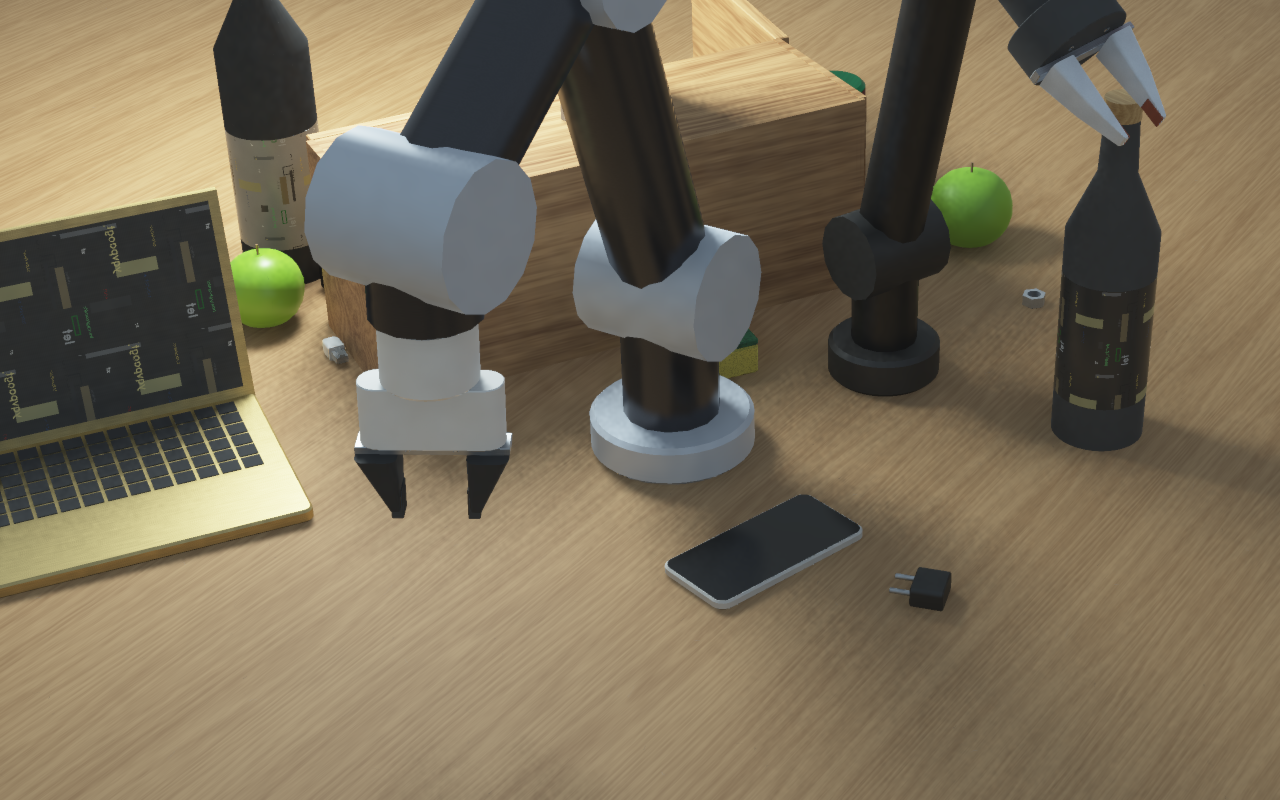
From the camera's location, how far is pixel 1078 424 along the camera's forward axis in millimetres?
1806

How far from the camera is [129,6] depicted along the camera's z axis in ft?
9.160

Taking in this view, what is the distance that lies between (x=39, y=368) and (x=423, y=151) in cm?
57.2

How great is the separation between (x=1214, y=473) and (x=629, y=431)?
478 millimetres

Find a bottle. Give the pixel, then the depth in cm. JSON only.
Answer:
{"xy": [1107, 298], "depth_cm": 173.8}

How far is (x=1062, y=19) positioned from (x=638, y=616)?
534 millimetres

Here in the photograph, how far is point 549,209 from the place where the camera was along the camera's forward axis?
189.1 centimetres

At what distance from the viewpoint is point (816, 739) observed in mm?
1510

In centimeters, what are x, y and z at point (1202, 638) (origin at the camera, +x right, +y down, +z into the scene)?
(41.0, 17.4, 159.1)

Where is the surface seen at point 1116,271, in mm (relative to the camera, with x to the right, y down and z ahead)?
(377, -102, 1725)

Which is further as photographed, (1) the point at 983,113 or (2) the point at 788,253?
(1) the point at 983,113

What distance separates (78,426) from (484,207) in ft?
2.005

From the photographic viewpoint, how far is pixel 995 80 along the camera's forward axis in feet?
8.155

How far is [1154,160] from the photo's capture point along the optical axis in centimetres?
228.9

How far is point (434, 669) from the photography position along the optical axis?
1.593 metres

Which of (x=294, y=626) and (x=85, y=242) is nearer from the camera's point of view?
(x=294, y=626)

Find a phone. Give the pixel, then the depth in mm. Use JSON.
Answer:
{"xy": [762, 551], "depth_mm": 1691}

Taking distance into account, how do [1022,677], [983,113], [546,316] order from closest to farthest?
1. [1022,677]
2. [546,316]
3. [983,113]

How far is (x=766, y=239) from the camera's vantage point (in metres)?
2.008
